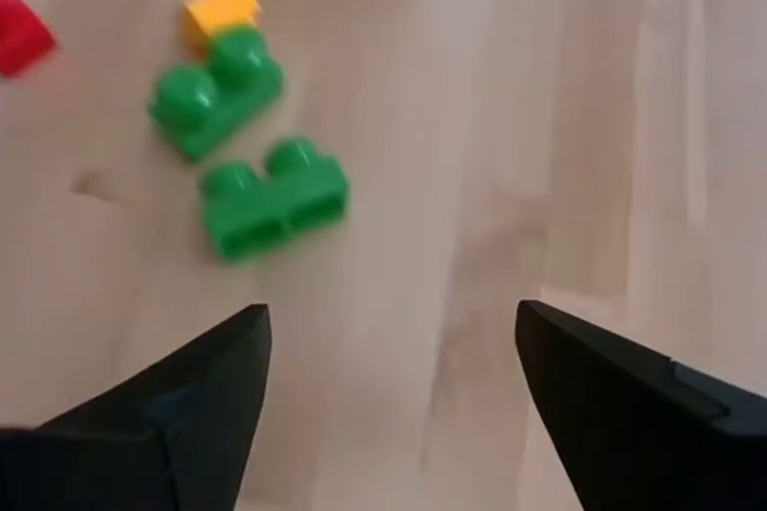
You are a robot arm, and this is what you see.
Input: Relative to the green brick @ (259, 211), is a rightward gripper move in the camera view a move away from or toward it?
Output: away from
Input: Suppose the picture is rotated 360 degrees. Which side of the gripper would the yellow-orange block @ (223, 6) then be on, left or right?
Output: left
